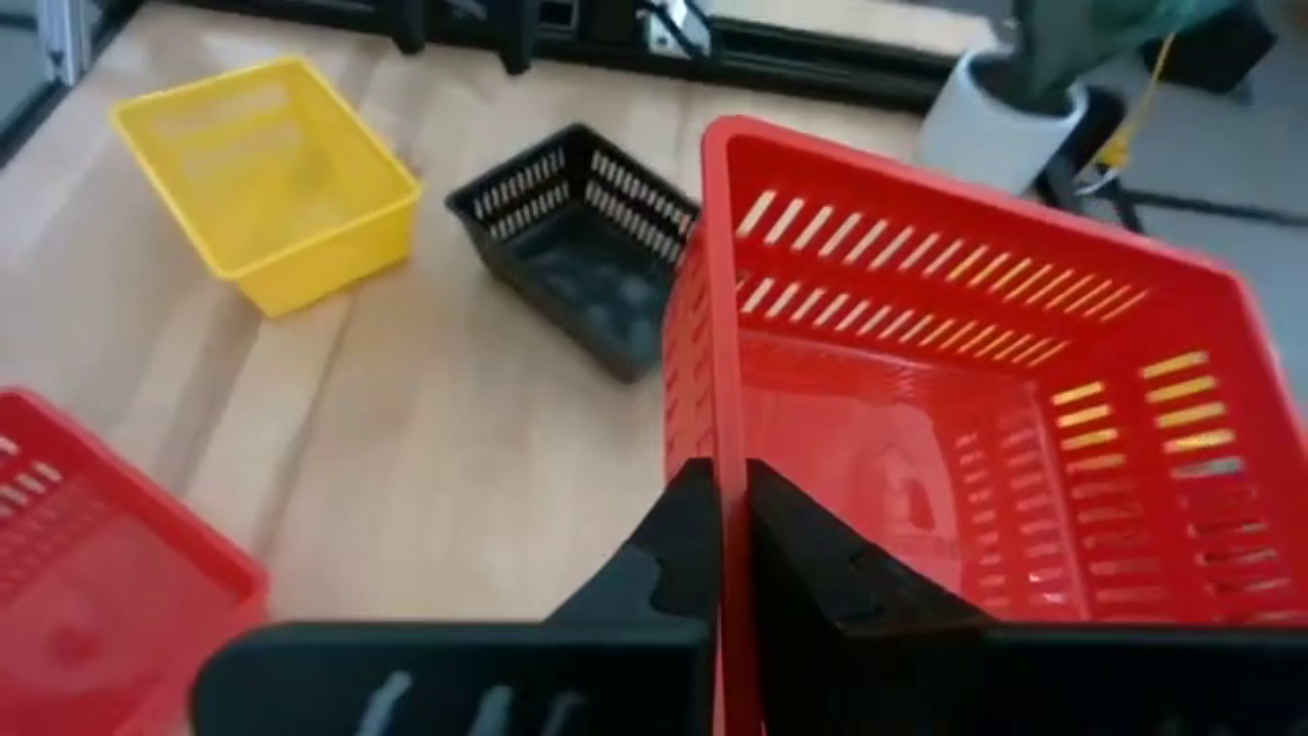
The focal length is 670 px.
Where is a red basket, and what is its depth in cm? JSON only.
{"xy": [992, 369], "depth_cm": 20.8}
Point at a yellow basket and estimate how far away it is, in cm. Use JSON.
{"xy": [289, 193], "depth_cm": 42.3}
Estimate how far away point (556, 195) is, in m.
0.436
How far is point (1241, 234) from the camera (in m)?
1.873
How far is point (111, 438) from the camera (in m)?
0.325
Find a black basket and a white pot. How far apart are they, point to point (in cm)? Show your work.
Black basket: at (575, 217), depth ~ 44.7 cm
White pot: at (988, 144), depth ~ 48.2 cm
Difference in the image plane ~ 30.3 cm
Depth difference = 48.2 - 44.7 = 3.5 cm
Straight-line distance = sqrt(difference in the image plane**2 + depth difference**2) = sqrt(30.3**2 + 3.5**2) = 30.5 cm
